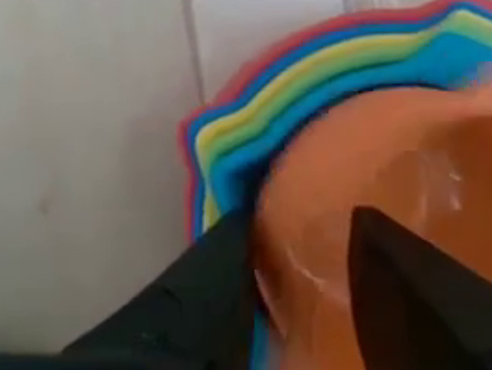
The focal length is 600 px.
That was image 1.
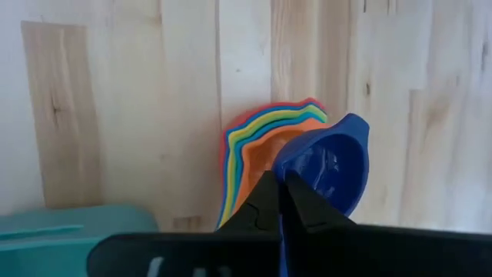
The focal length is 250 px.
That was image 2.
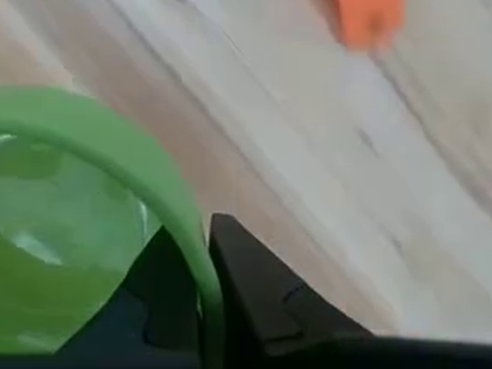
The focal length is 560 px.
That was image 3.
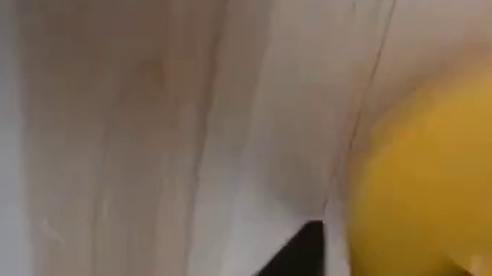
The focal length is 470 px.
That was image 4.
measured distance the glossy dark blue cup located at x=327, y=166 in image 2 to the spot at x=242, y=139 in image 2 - 0.051m
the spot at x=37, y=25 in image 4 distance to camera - 0.088m
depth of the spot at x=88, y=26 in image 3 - 0.231m
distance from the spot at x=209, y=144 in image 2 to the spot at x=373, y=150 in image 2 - 0.168m
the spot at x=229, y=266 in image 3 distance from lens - 0.084m
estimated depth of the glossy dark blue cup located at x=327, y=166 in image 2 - 0.134m
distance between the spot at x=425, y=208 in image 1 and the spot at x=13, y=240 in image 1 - 0.117m
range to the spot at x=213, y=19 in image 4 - 0.088m
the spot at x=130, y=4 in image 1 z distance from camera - 0.165m
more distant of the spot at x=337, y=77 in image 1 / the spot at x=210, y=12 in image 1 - the spot at x=210, y=12 in image 1
